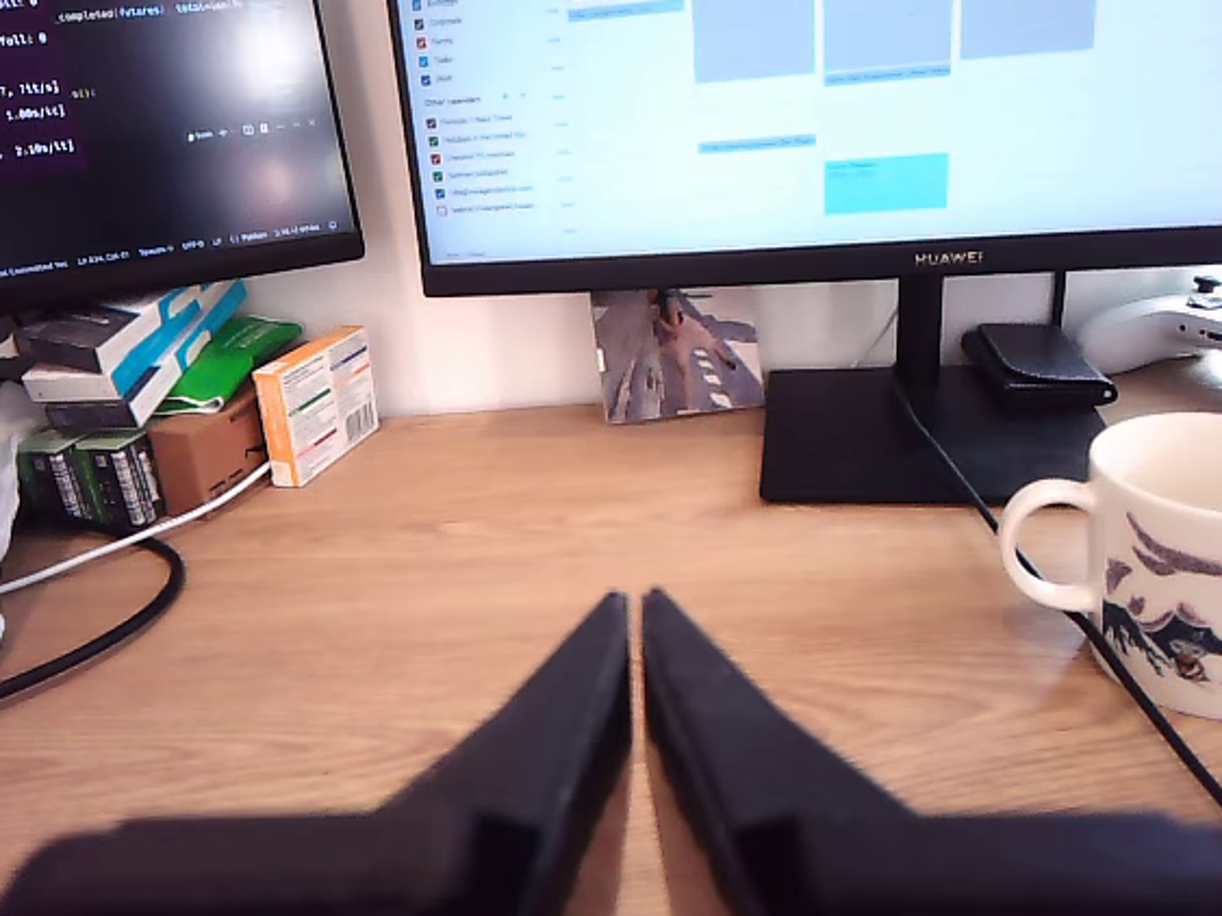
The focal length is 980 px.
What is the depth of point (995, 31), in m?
0.46
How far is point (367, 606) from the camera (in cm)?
46.7
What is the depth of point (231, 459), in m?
0.60
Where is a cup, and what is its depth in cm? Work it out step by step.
Pixel: (1175, 558)
Edges: (1138, 417), (1138, 684)
Size in pixels = 684 - 417 = 267 px
True size ≈ 9.6 cm
Depth = focal length × true size / size in pixels = 980 × 9.6 / 267 = 35.2 cm
